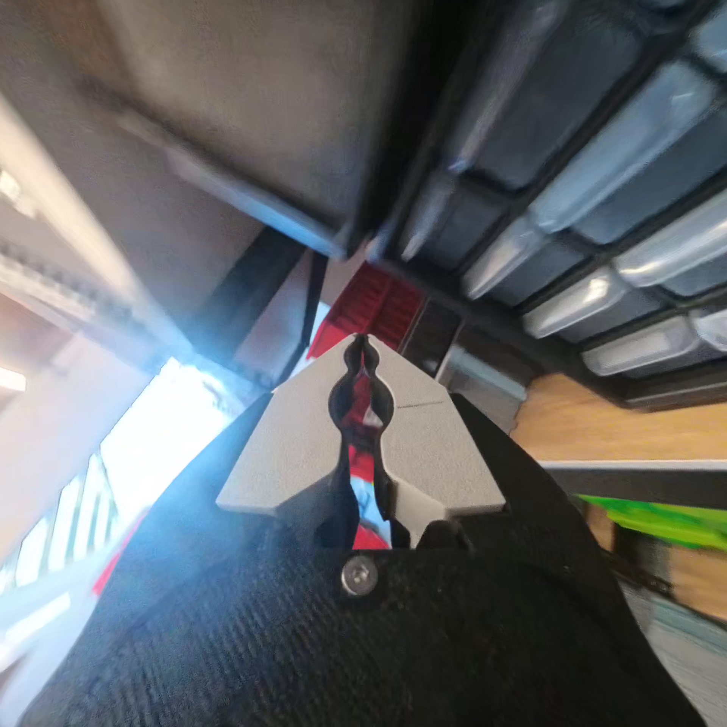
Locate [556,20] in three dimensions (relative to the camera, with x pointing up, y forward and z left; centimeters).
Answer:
(9.7, 8.6, -5.5)

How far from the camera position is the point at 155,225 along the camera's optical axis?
27.4cm

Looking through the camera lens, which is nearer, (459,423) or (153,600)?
(153,600)

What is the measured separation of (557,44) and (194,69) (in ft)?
0.390

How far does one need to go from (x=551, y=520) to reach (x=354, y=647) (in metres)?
0.045

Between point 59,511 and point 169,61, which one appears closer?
point 169,61

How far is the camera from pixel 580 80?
9.6 cm

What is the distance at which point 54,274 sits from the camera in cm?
47.6

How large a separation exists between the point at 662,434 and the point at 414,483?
0.674 ft

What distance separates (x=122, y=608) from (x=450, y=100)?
15.7 centimetres

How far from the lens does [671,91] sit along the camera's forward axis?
0.088 metres

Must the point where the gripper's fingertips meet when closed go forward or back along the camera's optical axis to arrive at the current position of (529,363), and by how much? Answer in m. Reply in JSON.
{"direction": "forward", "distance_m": 0.170}

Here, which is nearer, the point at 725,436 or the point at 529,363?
the point at 725,436

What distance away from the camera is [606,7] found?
8.2 centimetres

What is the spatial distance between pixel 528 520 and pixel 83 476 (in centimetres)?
366.7

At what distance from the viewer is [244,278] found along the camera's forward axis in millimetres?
559

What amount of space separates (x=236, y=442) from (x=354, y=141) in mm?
106

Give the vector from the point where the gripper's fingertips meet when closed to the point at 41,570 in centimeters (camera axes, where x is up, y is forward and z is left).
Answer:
(-167.8, 229.6, 258.3)

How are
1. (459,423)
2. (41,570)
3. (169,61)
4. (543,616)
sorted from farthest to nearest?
(41,570) → (169,61) → (459,423) → (543,616)

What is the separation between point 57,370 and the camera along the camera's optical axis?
2655mm

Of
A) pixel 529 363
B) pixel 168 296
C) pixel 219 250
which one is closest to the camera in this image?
pixel 529 363

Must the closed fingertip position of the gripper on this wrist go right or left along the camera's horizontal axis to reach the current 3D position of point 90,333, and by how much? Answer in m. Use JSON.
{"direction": "left", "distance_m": 0.954}

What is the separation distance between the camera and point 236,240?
500 mm

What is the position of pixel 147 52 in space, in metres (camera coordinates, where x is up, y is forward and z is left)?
(0.111, 0.109, 0.077)

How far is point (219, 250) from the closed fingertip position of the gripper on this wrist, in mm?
402

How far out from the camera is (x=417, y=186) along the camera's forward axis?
0.139 m

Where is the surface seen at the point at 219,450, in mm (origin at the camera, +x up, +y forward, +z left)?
(-22, 78, 37)
